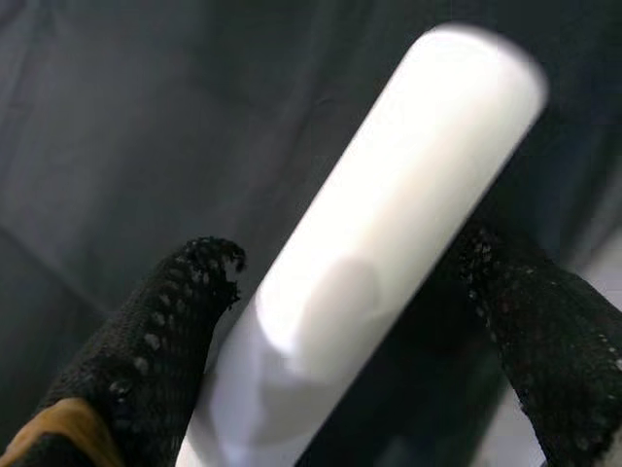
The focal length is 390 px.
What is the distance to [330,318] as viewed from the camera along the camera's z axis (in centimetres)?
8.6

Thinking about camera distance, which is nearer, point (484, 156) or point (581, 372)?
point (581, 372)

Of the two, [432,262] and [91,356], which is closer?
[91,356]

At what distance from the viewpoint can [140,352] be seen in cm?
6.1

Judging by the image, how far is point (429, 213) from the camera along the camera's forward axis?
0.284 ft

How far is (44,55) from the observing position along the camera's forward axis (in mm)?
232

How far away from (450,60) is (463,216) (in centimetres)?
3.3

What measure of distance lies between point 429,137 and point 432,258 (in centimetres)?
2.7

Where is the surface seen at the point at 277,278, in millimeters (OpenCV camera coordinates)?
(-8, 11, 90)

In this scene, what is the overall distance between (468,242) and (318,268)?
1.37 inches

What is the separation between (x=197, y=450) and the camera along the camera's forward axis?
0.080m

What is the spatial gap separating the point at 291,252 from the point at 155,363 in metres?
0.039

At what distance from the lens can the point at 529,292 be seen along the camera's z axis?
0.075m

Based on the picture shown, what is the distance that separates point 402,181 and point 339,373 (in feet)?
0.145

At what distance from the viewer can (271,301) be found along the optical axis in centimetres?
8.6

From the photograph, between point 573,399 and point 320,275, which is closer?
point 573,399

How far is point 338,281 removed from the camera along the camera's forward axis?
3.45 inches

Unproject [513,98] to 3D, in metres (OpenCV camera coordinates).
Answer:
(0.042, -0.027, 0.083)

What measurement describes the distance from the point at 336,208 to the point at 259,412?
45mm

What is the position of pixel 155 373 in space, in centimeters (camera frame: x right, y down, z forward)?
(-2.5, 2.3, 6.3)

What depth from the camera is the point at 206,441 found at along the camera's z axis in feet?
0.259
